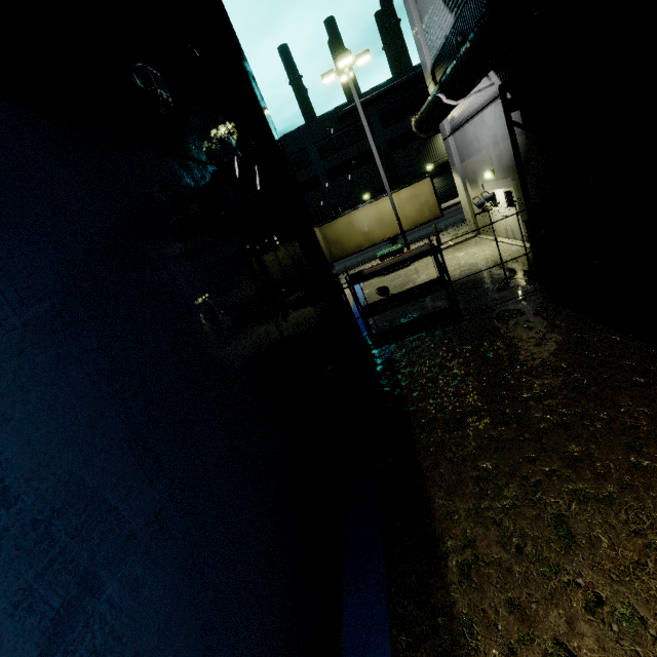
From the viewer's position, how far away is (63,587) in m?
1.34

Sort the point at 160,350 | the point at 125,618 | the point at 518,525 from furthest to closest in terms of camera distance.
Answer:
the point at 518,525
the point at 160,350
the point at 125,618

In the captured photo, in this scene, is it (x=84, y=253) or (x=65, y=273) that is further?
(x=84, y=253)

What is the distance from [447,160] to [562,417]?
41.9m

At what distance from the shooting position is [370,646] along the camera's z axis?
3.12 meters

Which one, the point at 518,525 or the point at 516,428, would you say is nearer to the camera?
the point at 518,525

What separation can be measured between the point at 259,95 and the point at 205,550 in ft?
28.6

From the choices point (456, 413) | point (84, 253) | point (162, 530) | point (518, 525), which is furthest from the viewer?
point (456, 413)

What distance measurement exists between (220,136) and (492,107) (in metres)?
10.4

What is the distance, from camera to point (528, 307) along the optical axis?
26.2ft

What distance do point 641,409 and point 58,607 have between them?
5.93 meters

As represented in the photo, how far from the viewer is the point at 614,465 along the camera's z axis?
3760mm

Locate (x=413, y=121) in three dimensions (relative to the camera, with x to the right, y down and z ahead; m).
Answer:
(3.97, -9.69, 15.39)

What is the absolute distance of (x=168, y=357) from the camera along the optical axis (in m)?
2.40

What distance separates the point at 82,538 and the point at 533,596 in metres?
3.66

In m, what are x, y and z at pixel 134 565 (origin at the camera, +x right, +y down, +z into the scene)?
(-0.97, 1.18, 1.64)

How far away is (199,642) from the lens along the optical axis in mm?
1818

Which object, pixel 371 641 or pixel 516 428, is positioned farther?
pixel 516 428

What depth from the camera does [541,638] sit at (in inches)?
108

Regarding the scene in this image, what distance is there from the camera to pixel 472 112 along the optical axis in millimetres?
12820

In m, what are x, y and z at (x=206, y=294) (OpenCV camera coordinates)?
(-1.19, -0.34, 3.22)

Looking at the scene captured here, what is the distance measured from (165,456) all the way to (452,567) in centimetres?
325

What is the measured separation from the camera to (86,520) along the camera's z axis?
1.51 m
